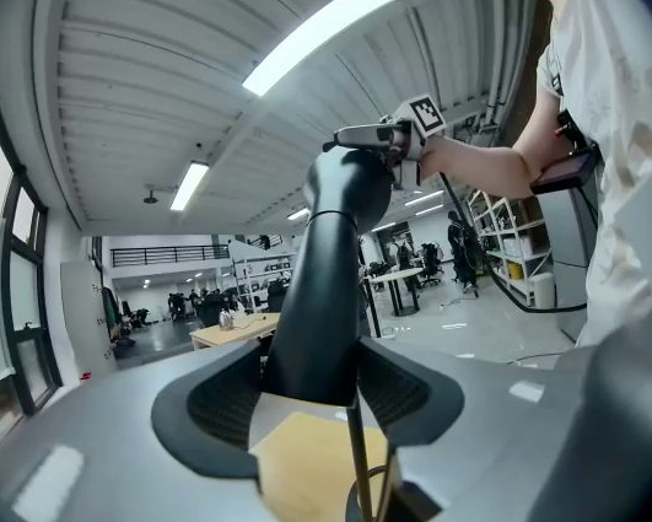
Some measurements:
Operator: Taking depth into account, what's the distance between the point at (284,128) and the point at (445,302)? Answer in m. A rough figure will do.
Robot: 4.1
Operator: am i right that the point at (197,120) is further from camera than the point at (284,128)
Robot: no
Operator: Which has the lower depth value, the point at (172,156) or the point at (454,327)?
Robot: point at (172,156)
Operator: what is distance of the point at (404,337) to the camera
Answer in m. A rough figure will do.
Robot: 2.6
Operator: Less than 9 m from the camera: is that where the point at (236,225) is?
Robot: yes
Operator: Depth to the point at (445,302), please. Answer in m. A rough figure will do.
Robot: 3.4
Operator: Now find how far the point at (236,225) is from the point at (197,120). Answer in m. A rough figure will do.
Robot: 3.1
